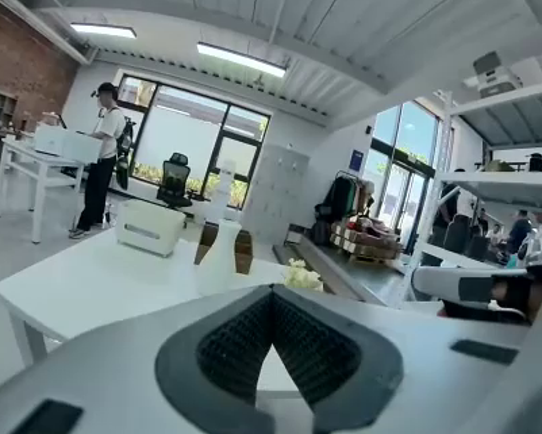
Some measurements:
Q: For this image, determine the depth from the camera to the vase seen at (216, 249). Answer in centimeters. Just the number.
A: 50
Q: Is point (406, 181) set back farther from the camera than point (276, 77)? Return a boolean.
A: true
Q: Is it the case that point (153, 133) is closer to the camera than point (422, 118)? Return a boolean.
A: true
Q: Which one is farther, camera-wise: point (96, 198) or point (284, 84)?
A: point (284, 84)
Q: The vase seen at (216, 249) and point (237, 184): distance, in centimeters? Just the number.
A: 385
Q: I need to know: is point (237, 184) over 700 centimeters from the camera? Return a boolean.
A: false
